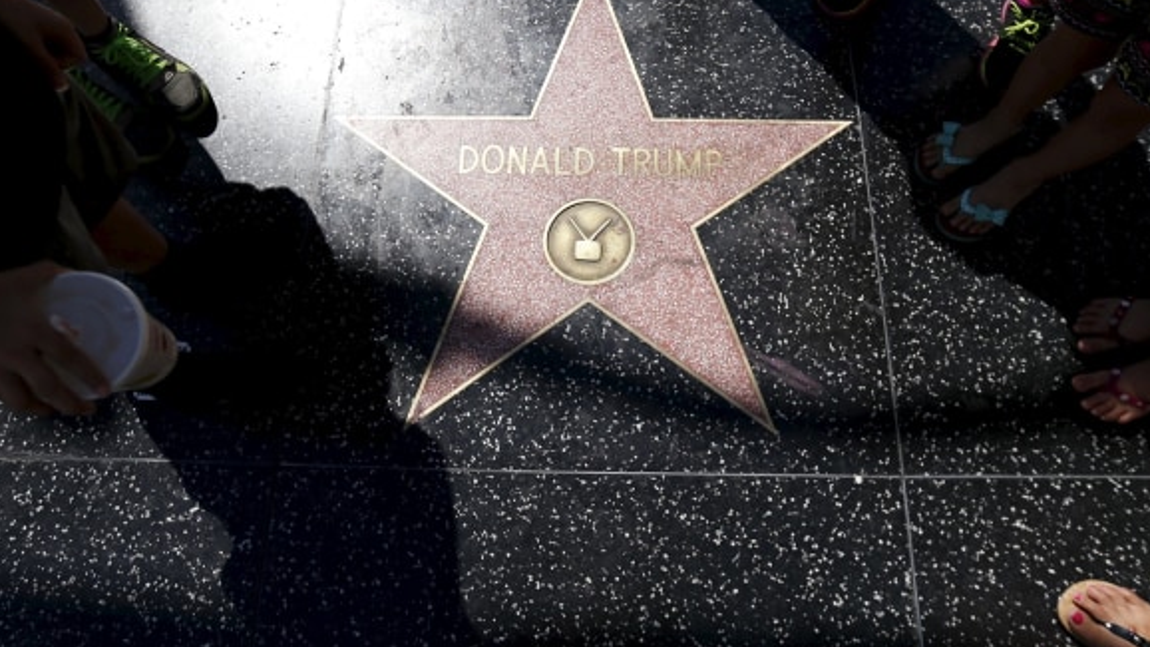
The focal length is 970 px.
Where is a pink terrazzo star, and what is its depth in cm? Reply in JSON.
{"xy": [593, 214], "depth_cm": 134.7}
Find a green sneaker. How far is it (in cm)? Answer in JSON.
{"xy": [158, 78], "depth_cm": 137.4}
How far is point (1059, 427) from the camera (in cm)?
121.3
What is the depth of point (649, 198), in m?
1.356
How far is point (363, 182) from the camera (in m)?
1.382
